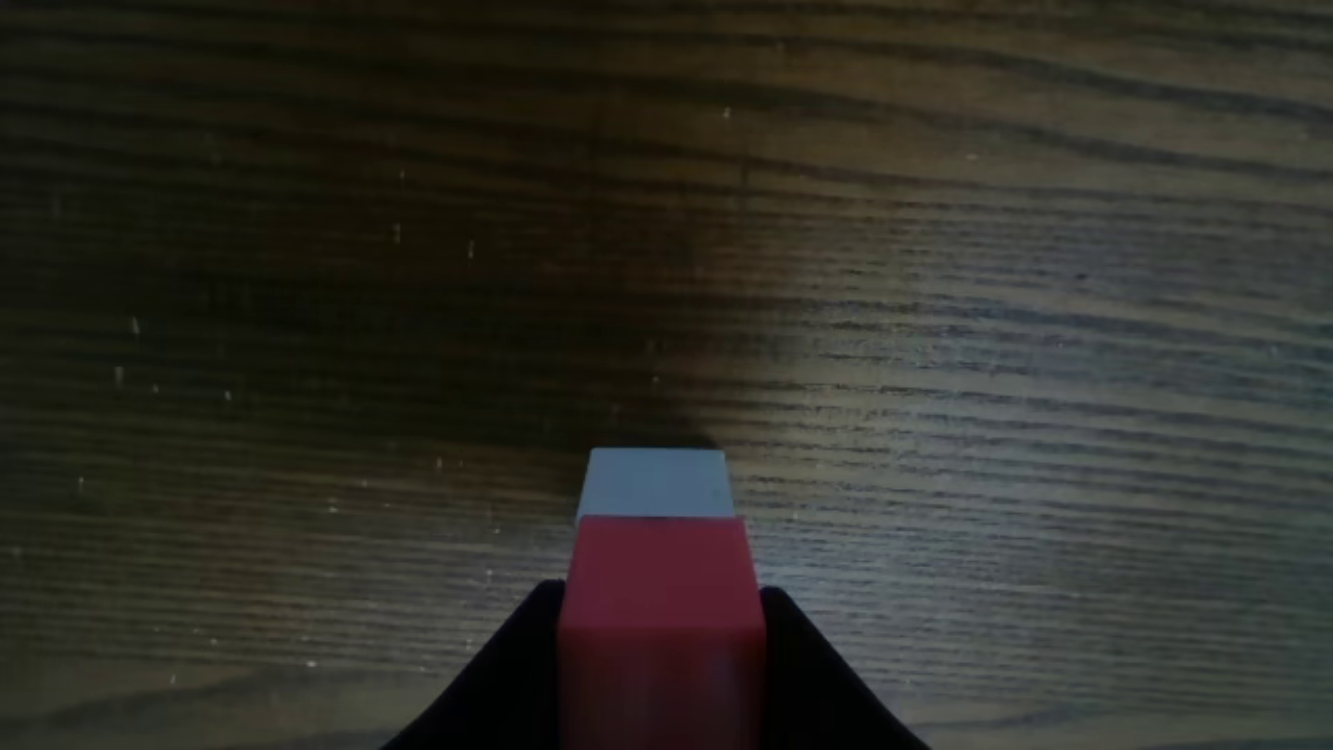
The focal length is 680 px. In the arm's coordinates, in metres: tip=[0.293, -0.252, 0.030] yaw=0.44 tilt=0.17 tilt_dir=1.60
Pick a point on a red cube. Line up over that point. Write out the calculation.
Red cube: pixel (661, 567)
Where the gripper would land: (653, 626)
Gap right in the image ≈ 0.002 m
Gap up in the image ≈ 0.010 m
Image right, in the arm's axes = (cos(yaw), sin(yaw)) = (cos(0.44), sin(0.44)) = (0.905, 0.426)
Image up, in the arm's axes = (-sin(yaw), cos(yaw)) = (-0.426, 0.905)
Move = gap right × image right + gap up × image up = 0.002 × (0.905, 0.426) + 0.010 × (-0.426, 0.905) = (-0.002, 0.010) m
Target = tip + move = (0.293, -0.252) + (-0.002, 0.010) = (0.291, -0.242) m
Length of the move = √((-0.002)² + 0.010²) = 0.010 m
Lined up before the move (within 0.02 m)? 0.010 < 0.02, so yes
